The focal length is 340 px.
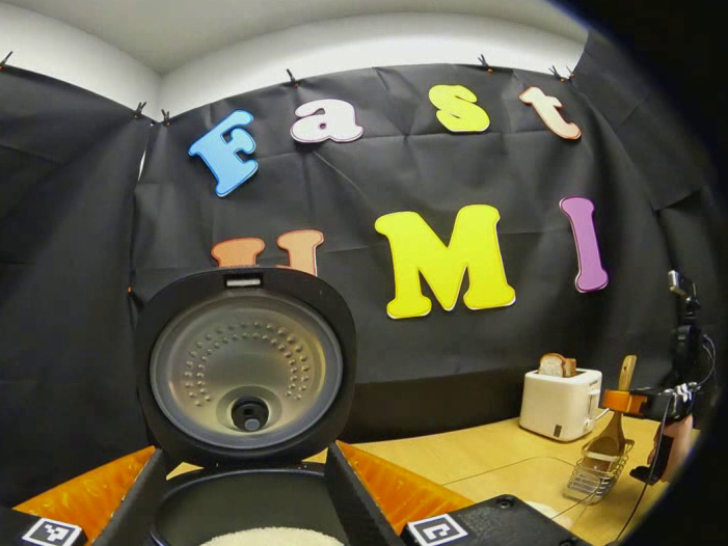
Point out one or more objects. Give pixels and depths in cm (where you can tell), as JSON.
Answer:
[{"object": "table", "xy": [419, 454], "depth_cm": 62.0}, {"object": "wire chopstick holder", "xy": [594, 472]}, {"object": "toaster", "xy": [560, 403]}, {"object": "wooden spoon", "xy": [611, 431]}]

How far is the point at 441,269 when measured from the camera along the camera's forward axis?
0.793m

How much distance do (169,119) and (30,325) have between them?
0.992m

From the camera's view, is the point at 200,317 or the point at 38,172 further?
the point at 38,172

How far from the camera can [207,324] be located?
0.875ft

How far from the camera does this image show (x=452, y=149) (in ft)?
2.816

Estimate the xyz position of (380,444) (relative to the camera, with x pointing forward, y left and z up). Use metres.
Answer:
(0.693, -0.070, -0.450)

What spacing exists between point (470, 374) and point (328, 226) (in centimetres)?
55.1

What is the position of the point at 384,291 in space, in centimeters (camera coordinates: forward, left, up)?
(80.2, -5.1, -4.8)

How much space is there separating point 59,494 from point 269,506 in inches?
11.60

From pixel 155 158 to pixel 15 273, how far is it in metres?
0.682

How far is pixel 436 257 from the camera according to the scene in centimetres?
79.9

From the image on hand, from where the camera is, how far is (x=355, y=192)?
86.4 cm

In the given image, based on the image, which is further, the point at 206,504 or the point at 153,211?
the point at 153,211

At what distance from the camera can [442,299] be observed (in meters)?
0.782

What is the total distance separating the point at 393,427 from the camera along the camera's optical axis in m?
0.739

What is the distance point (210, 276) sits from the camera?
0.823 feet
